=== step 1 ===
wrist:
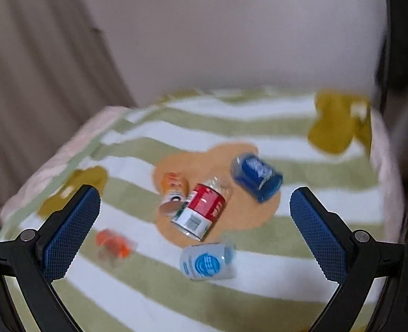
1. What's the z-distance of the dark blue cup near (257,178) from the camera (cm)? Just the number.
37.4
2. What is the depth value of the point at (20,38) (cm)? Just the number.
60.0
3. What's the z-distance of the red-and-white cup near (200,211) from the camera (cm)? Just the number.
38.0
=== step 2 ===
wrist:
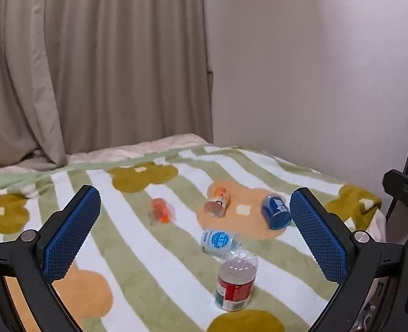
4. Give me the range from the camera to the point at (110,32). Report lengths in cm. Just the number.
91.8
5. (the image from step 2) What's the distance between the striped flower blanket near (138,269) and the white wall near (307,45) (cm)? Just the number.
96.3
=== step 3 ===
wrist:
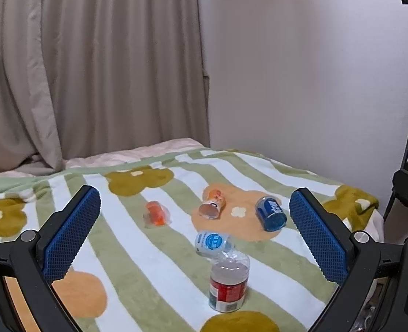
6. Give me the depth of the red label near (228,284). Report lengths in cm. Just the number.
31.6
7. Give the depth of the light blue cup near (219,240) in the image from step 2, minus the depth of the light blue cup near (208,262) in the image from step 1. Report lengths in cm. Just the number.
16.1
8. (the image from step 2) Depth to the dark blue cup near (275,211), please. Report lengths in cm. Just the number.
53.1
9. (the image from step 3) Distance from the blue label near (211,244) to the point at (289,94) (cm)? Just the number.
73.7
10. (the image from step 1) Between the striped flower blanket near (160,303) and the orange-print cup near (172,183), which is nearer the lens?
striped flower blanket
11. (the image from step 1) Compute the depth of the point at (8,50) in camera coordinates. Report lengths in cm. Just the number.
57.3
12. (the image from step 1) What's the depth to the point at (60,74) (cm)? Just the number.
82.1
